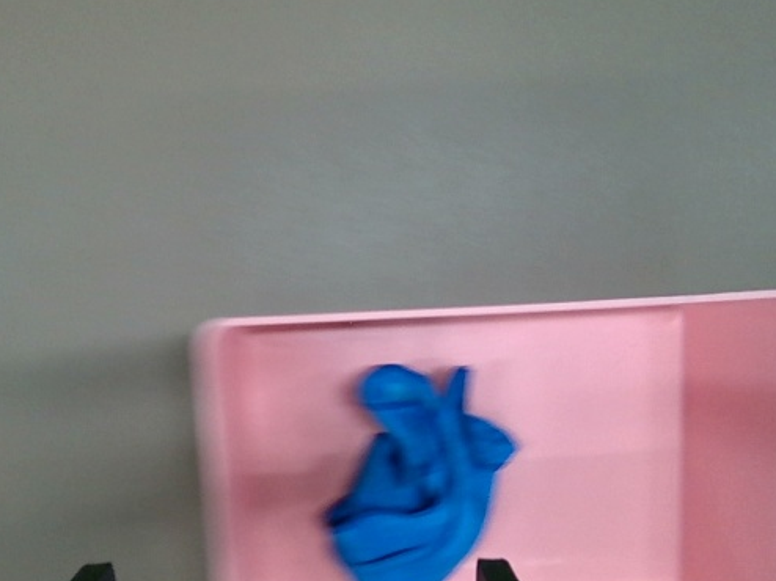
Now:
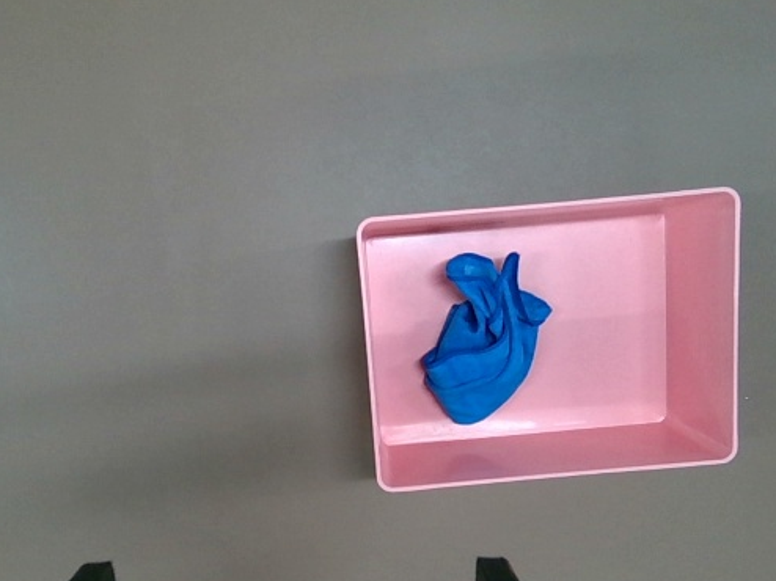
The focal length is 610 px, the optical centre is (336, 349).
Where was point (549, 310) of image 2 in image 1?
[512, 447]
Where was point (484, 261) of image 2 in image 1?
[418, 379]
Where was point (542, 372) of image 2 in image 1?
[501, 533]
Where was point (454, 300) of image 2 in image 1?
[375, 429]
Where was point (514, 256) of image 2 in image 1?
[462, 372]
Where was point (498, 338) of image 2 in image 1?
[436, 498]
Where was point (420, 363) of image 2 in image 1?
[323, 518]
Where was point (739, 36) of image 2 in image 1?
out of view
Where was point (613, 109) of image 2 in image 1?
[611, 157]
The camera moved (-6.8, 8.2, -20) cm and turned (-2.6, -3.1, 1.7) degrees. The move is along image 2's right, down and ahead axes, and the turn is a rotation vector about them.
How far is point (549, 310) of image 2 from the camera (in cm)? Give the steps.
Same point in image 1: (512, 447)
Lens distortion: small
Without the rotation = (512, 447) rotated by (2.6, 3.1, -1.7) degrees = (550, 414)
Parallax in y = 414 - 310 = 104 px
Pixels from centre = 414 - 349 = 65 px
Depth = (focal length * move down - pixels from centre * move ahead) / parallax = (610 * 8.2 - 65 * (-20)) / 104 = (5002 - (-1300)) / 104 = 6302 / 104 = 60.6 cm
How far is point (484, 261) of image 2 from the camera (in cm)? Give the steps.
Same point in image 1: (418, 379)
Lens distortion: small
Without the rotation = (418, 379) rotated by (2.6, 3.1, -1.7) degrees = (452, 348)
Parallax in y = 348 - 261 = 87 px
Pixels from centre = 348 - 349 = -1 px
Depth = (focal length * move down - pixels from centre * move ahead) / parallax = (610 * 8.2 - (-1) * (-20)) / 87 = (5002 - 20) / 87 = 4982 / 87 = 57.3 cm
